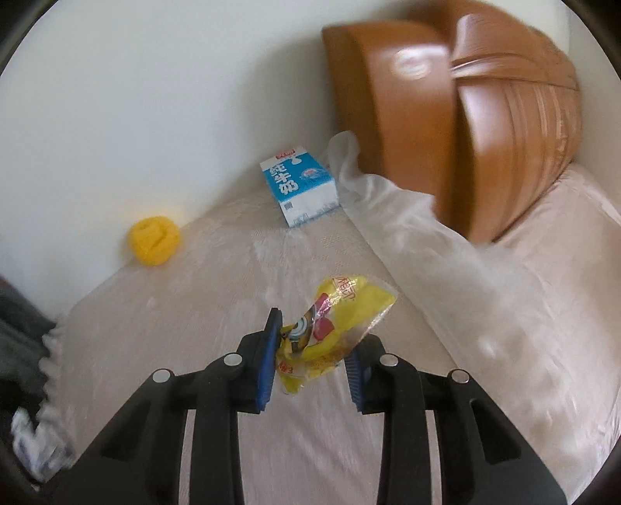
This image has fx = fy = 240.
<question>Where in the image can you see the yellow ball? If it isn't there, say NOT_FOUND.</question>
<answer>column 154, row 241</answer>
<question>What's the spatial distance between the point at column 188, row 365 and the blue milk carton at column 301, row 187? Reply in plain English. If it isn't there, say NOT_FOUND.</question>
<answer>Straight line: 7.6 inches.</answer>
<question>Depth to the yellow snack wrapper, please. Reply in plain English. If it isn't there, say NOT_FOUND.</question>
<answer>Depth: 3.6 inches.</answer>
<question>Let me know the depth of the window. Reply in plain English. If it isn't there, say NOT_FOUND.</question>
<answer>NOT_FOUND</answer>
